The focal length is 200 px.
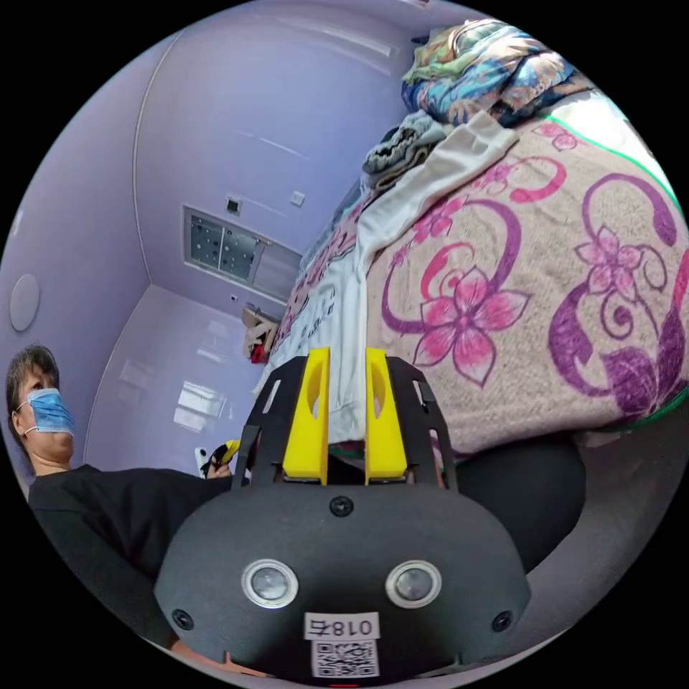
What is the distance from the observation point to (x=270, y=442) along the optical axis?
0.066 metres

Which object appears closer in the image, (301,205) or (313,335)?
(313,335)

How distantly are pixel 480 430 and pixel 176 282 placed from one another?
10.393ft

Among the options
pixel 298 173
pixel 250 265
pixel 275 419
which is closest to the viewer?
pixel 275 419

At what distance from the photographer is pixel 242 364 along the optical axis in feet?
8.345

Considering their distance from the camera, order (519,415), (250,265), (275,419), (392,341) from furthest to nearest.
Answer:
1. (250,265)
2. (392,341)
3. (519,415)
4. (275,419)

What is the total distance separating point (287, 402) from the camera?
0.082 metres

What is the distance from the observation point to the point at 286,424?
7.3 cm

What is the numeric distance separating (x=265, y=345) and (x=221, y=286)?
91.4cm

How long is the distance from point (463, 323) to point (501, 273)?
62mm

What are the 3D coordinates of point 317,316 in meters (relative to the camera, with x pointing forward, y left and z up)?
(0.609, 0.089, 0.107)

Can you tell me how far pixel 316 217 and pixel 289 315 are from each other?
0.869m

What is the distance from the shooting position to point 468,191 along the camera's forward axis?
0.706 ft

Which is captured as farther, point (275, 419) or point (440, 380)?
point (440, 380)

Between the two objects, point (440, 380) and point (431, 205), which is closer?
point (440, 380)

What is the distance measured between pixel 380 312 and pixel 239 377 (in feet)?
8.667

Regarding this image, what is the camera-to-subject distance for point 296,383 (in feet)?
0.301

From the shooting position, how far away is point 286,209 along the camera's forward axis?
1.306 metres

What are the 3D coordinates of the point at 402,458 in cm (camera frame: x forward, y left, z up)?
(6.2, -1.9, -3.6)

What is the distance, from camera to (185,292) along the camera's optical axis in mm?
2198

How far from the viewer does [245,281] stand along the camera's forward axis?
207.4 cm

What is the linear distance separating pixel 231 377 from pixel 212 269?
1.371 m

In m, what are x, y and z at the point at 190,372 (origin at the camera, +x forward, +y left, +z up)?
(2.105, 1.972, -0.271)
